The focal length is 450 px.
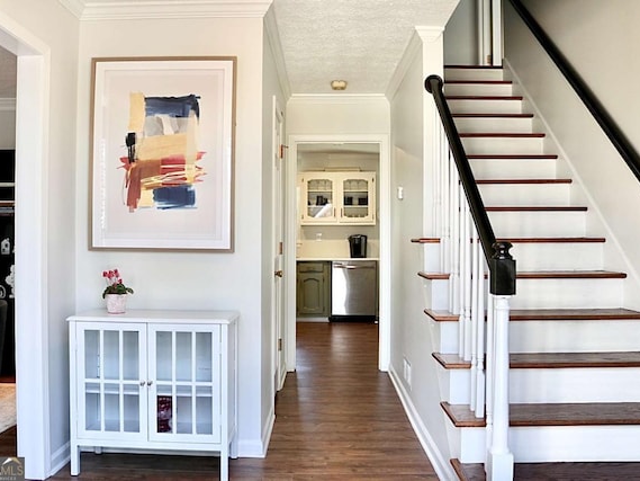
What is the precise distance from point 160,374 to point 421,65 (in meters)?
2.41

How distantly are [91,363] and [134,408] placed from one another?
1.04 feet

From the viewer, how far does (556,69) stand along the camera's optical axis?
319 centimetres

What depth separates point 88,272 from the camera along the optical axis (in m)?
2.51

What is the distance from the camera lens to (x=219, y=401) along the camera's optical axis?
2.18 meters

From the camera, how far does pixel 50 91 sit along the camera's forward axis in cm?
224

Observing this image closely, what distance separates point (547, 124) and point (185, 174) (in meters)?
2.60

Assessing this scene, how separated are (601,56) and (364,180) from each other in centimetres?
428

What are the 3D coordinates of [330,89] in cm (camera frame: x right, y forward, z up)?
(9, 400, 134)

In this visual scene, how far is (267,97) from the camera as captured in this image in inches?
108

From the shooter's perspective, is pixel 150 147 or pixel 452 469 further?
pixel 150 147

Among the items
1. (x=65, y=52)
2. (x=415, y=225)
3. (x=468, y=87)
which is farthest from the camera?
(x=468, y=87)

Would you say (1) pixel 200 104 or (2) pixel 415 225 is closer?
(1) pixel 200 104

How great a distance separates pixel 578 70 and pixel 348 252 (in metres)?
4.44

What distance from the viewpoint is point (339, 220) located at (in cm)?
685

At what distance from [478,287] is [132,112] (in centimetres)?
202

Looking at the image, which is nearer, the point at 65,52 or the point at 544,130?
the point at 65,52

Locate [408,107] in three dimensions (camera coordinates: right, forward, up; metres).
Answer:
(0.65, 3.29, 0.97)

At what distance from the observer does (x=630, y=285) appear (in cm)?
240

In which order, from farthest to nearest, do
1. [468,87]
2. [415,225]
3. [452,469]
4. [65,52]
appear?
1. [468,87]
2. [415,225]
3. [65,52]
4. [452,469]

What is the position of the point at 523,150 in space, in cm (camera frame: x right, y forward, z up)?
(148, 330, 66)

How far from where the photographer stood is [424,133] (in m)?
2.79

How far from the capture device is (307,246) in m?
7.05
